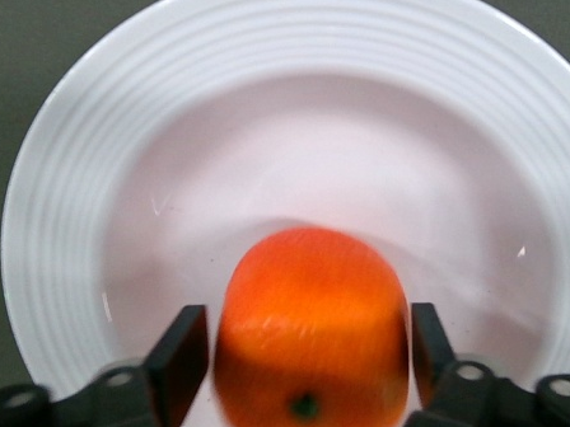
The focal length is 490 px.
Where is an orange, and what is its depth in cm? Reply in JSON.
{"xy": [313, 338], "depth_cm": 13.2}
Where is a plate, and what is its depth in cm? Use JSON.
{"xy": [313, 41], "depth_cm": 15.5}
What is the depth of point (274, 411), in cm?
13.2
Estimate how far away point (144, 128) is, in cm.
16.3
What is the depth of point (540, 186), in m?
0.167
